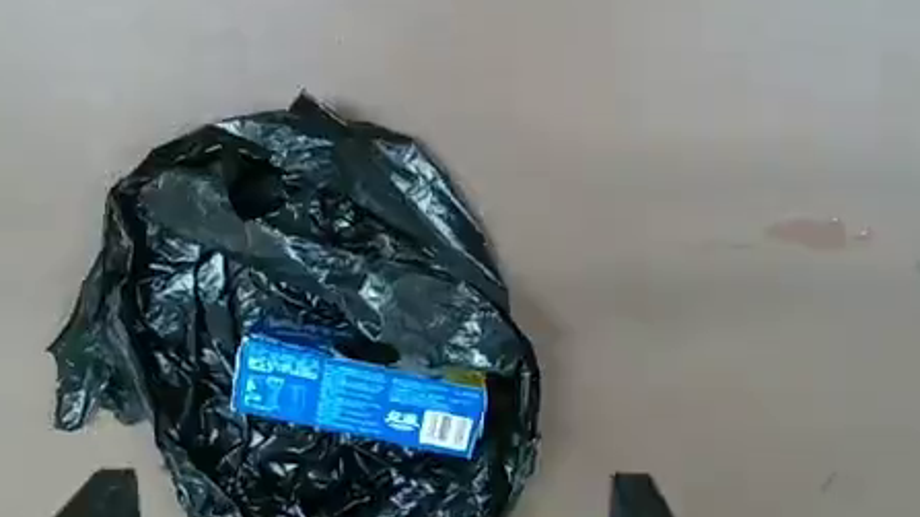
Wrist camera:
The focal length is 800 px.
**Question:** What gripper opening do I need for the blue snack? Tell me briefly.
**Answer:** Somewhere near 5.1 centimetres.

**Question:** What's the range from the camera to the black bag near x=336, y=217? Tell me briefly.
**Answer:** Its depth is about 51.6 centimetres.

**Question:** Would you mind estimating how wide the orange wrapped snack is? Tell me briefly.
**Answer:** I can't see the orange wrapped snack here.

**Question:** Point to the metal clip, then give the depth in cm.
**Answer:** I can't find the metal clip in this picture.

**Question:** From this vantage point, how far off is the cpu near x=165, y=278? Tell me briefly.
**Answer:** I'd need a view that shows the cpu, and this one doesn't.

